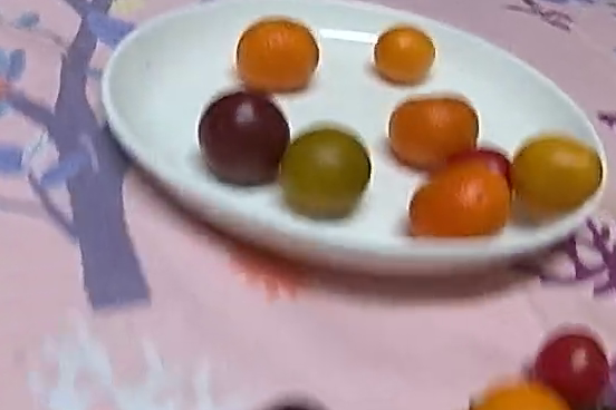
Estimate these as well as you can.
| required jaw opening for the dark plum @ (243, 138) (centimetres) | 4.0 |
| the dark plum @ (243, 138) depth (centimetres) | 28.4 |
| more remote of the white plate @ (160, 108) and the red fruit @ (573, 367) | white plate |
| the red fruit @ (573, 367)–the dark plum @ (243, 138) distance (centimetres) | 16.0 |
